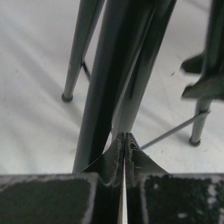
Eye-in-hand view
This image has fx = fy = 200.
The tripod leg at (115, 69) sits 9.4 cm from the camera.
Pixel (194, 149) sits 32.4 cm from the camera.
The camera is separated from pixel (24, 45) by 40.4 cm.
